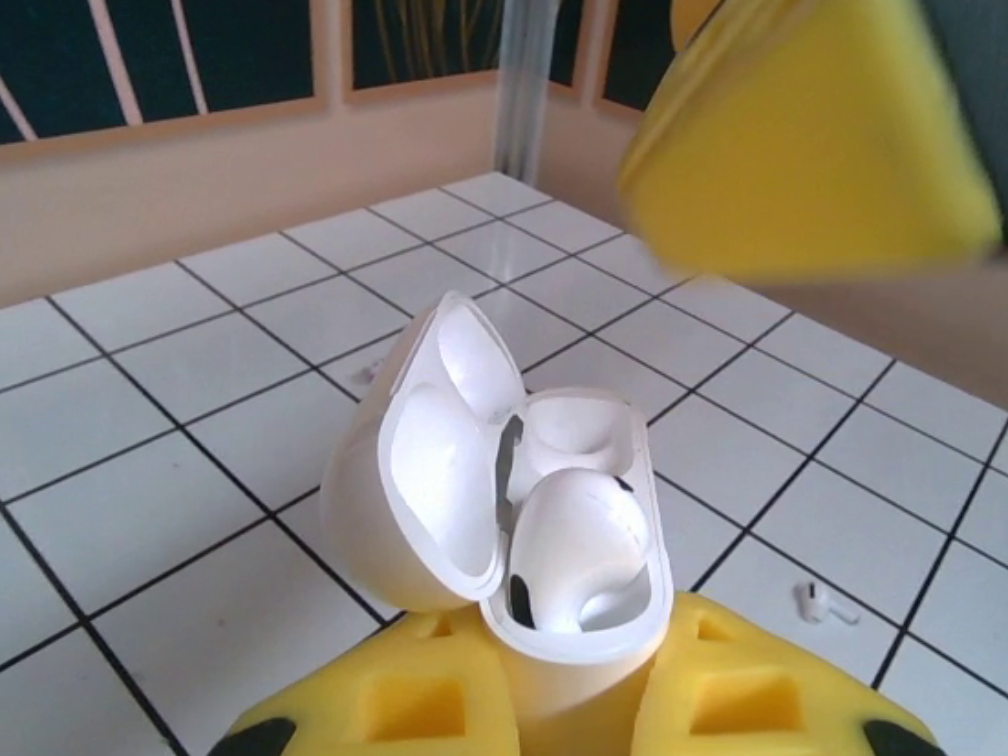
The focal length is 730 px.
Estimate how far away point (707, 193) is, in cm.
8.5
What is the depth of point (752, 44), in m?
0.080
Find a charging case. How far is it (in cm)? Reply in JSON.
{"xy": [445, 454], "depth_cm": 8.4}
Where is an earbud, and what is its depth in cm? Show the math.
Pixel: (582, 529)
Edges: (511, 545), (646, 557)
Apparent size = sqrt((646 - 511)^2 + (557 - 545)^2) = 136 px
Actual size ≈ 1.5 cm
Distance from the camera = focal length * actual size / apparent size = 730 * 1.5 / 136 = 8.1 cm
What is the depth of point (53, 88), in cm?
49.9
